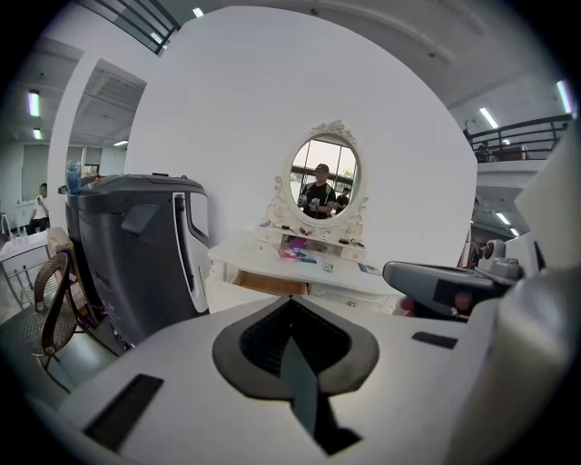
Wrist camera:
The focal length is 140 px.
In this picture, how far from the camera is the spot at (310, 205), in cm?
87.4 cm
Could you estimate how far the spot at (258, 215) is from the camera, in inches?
35.6 in
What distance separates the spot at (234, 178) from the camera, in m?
0.856 m
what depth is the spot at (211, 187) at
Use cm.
88.1 cm
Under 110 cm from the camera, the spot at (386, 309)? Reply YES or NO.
YES
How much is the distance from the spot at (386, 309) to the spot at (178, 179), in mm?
1202 mm
